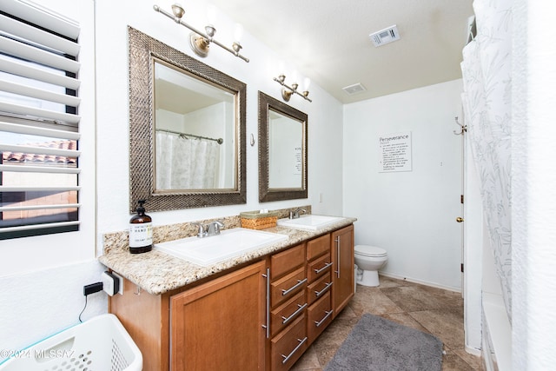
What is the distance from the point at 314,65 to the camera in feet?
7.54

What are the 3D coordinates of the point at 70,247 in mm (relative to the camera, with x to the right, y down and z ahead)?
(-891, 265, 970)

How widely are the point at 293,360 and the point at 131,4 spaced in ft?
7.19

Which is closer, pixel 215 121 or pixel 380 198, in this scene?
pixel 215 121

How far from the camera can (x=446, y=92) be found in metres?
2.61

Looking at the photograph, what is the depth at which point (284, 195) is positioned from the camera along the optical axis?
7.07 feet

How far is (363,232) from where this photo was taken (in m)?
3.17

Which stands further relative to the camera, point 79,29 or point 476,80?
point 79,29

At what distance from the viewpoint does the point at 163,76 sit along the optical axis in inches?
51.0

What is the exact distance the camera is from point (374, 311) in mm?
2154

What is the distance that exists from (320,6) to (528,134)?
5.59 feet

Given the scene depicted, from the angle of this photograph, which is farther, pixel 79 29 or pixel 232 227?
pixel 232 227

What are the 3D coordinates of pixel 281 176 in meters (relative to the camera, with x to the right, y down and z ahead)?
(0.03, -0.08, 2.15)

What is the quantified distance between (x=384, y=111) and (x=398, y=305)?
2.32 m

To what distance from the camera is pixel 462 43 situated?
6.22ft

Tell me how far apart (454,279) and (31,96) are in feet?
12.2

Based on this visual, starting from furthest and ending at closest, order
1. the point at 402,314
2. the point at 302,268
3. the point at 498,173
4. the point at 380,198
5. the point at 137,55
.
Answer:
the point at 380,198
the point at 402,314
the point at 302,268
the point at 137,55
the point at 498,173

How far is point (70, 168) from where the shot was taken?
0.98 meters

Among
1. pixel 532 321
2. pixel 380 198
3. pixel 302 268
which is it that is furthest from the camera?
pixel 380 198

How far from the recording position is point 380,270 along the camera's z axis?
10.0 feet

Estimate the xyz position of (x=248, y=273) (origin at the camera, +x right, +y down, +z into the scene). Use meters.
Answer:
(-0.14, 0.42, 1.07)

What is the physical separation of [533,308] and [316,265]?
1.43 metres

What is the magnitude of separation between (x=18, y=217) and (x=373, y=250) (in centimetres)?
286
